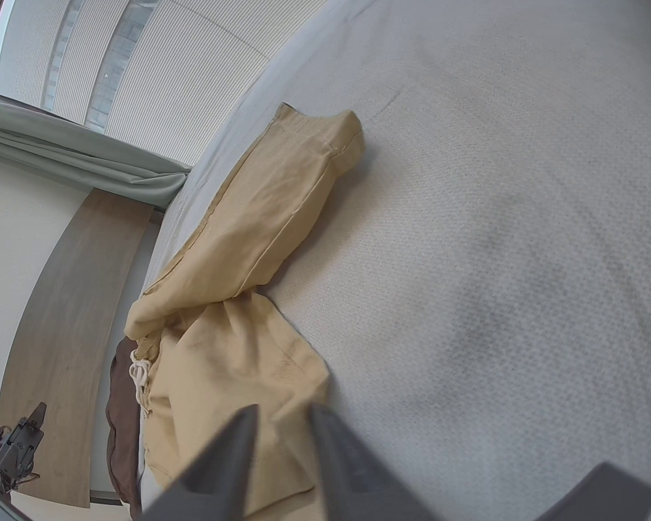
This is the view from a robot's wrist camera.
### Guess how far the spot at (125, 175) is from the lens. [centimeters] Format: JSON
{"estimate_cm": 88.0}

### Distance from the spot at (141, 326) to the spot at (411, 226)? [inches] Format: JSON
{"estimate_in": 12.3}

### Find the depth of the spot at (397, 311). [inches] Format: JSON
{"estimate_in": 3.5}

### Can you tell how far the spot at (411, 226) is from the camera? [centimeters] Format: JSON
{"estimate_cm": 9.9}

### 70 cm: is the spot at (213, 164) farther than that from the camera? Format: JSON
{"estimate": false}

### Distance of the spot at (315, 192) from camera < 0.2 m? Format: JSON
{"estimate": true}

